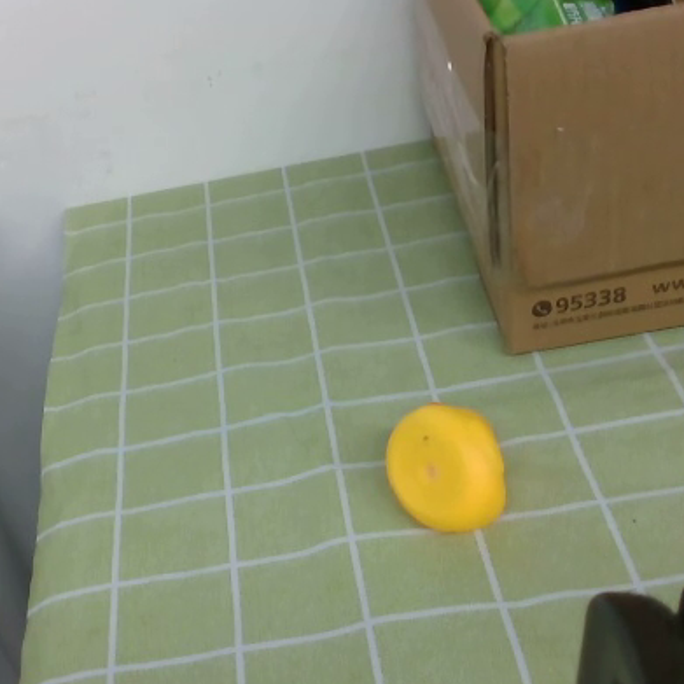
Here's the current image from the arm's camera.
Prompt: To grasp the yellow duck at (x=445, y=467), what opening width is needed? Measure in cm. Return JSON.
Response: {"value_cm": 4.8}

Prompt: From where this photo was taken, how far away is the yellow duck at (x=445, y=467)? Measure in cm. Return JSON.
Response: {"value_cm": 40.9}

